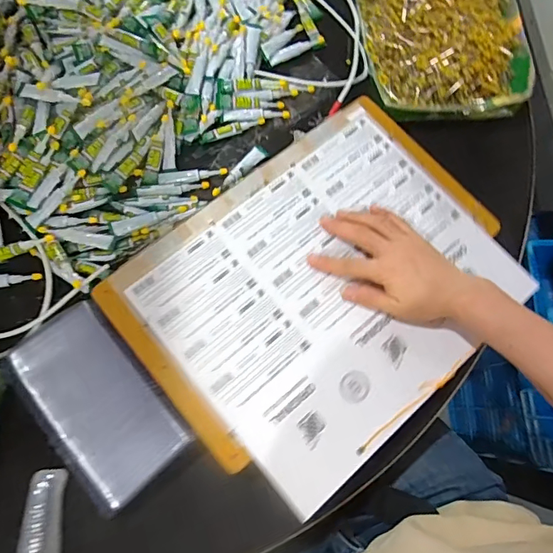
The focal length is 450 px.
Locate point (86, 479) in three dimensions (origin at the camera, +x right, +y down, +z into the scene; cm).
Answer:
(-17.9, 19.2, 44.0)

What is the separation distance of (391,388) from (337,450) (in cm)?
8.1

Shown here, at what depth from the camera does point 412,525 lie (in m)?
0.369

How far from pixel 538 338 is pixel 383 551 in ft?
0.743

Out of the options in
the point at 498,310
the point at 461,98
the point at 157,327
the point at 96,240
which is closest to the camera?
the point at 498,310

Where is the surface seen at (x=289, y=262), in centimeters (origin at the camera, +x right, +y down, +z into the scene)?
(1.4, -1.5, 48.3)

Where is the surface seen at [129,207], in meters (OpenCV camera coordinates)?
(-0.168, -0.080, 0.528)

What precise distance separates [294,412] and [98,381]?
0.646 ft

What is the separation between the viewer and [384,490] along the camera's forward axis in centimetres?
50.1

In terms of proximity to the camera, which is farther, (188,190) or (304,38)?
(304,38)

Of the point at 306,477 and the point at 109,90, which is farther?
the point at 109,90

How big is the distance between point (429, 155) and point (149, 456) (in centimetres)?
45.9

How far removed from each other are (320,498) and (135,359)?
0.729 ft

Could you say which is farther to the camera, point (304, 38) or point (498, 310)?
point (304, 38)

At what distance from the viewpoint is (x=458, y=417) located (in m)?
1.257

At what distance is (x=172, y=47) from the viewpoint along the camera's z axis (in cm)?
58.4

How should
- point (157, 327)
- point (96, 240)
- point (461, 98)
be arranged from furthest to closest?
point (461, 98)
point (96, 240)
point (157, 327)

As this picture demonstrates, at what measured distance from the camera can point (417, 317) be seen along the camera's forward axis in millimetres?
455

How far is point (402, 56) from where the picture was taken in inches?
23.48

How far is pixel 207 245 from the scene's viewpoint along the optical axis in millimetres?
488

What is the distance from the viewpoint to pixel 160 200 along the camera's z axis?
534 mm

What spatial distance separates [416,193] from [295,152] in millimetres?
150

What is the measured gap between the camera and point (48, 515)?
1.439 feet
